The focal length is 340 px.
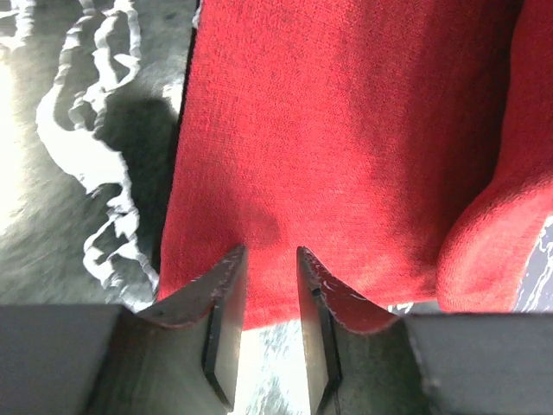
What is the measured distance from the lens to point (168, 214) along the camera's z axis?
0.132 meters

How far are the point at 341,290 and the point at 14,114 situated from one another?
0.357 feet

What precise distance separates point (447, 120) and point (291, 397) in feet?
0.621

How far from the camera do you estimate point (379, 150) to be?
16.5cm

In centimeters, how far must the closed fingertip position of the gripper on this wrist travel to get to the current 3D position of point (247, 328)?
4.6

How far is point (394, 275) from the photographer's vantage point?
0.202 m

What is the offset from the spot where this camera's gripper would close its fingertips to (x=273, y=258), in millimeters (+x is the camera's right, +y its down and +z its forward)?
(0, 4, 12)

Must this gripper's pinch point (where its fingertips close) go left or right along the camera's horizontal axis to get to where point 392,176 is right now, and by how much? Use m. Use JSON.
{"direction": "right", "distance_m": 0.061}

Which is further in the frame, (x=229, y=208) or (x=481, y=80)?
(x=481, y=80)

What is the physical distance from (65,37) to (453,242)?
0.184 metres

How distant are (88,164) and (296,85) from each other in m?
0.083

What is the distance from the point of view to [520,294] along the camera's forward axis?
1.036 ft

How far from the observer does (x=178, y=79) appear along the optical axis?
4.54 inches

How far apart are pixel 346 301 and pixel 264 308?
3.54 inches

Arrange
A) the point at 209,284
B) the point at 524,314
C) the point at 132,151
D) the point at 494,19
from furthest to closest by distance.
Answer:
the point at 494,19
the point at 132,151
the point at 209,284
the point at 524,314

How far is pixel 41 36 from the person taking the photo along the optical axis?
0.312ft

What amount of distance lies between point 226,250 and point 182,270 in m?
0.020

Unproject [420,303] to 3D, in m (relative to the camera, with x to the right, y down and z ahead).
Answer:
(0.101, 0.066, 0.238)

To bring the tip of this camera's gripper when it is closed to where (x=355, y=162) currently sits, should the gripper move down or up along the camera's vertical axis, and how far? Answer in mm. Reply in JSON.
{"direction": "up", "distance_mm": 43}

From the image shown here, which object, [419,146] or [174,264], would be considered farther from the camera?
[419,146]

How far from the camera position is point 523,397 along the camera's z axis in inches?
1.17

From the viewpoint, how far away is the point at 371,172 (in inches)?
6.60

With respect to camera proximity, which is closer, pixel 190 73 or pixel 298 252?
pixel 190 73

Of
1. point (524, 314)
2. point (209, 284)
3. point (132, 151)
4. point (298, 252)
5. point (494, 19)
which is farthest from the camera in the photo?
point (494, 19)

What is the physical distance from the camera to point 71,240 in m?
0.119

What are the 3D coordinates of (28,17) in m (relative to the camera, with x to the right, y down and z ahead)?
(-0.069, -0.053, 0.092)

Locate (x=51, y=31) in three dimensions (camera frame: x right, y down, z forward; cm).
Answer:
(-6.5, -5.1, 9.6)
